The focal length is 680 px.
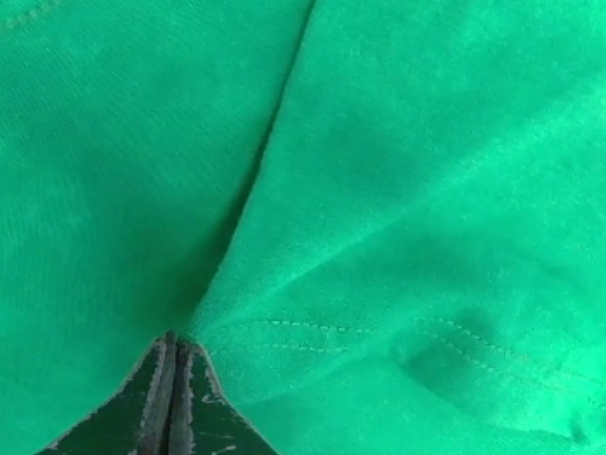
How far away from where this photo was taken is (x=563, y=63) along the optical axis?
0.593ft

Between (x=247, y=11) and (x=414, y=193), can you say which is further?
(x=414, y=193)

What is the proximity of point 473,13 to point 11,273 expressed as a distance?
0.402 ft

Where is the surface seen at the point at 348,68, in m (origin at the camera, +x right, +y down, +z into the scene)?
(0.010, -0.036, 0.161)

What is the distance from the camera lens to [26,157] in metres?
0.140

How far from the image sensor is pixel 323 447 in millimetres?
205

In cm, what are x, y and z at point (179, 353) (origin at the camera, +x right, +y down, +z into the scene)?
(-2.4, 2.5, 13.1)

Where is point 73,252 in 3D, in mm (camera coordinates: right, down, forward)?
(-53, 6, 153)

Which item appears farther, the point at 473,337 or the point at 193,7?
the point at 473,337

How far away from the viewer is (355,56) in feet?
0.526

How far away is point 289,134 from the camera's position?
0.162 metres

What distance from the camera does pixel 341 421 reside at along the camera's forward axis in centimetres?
20.4

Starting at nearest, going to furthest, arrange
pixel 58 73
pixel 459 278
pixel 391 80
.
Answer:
pixel 58 73
pixel 391 80
pixel 459 278

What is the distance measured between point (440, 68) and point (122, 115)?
76mm

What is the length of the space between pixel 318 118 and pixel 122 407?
89 mm

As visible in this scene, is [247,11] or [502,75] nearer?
[247,11]

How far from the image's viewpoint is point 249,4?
0.147 meters

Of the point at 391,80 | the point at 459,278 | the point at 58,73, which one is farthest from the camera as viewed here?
the point at 459,278

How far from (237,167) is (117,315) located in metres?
0.047

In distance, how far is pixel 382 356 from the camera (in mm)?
200

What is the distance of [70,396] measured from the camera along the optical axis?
167mm

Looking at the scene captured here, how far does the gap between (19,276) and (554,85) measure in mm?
139
